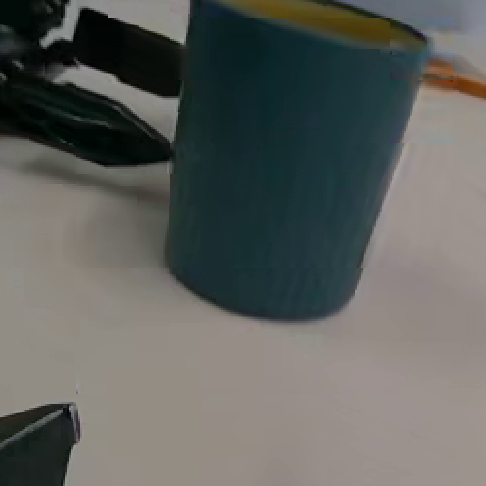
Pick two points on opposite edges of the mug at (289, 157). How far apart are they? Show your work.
True span ≈ 7.3 cm
Endpoints: (176, 133), (390, 180)
Span in pixels = √((390 - 176)² + (180 - 133)²) = 219 px
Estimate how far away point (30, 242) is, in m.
0.275
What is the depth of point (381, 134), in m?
0.241
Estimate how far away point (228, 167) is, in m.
0.242
